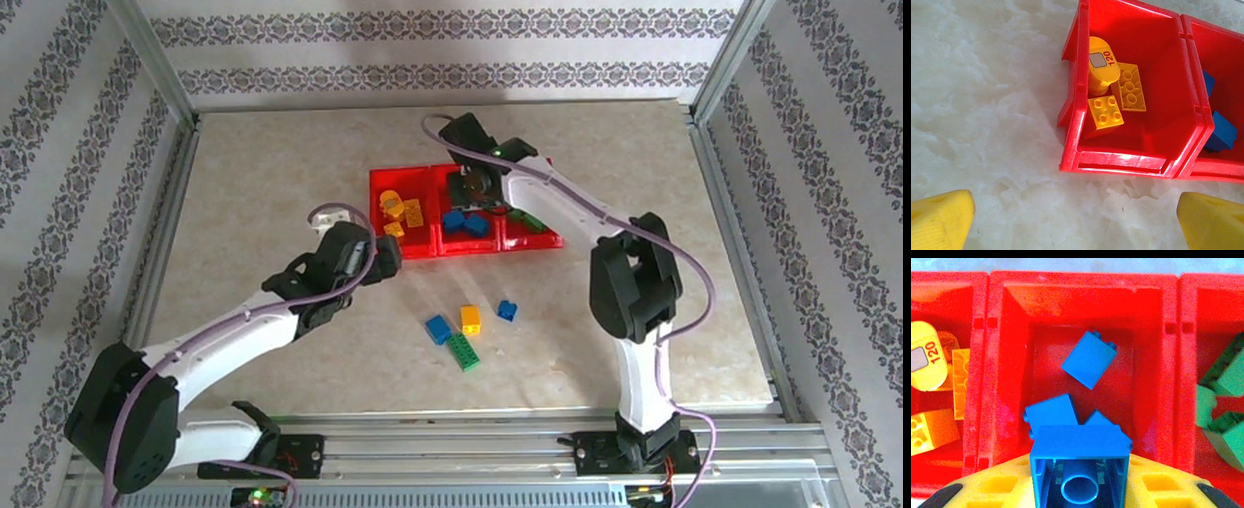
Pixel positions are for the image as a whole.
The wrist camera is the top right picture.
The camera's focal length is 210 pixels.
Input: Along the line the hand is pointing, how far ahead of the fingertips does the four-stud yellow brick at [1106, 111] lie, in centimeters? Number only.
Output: 12.0
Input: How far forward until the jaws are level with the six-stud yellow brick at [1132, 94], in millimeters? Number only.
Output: 174
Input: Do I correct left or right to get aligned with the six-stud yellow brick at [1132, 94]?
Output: right
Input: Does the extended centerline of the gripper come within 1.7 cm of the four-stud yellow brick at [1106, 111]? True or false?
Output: false
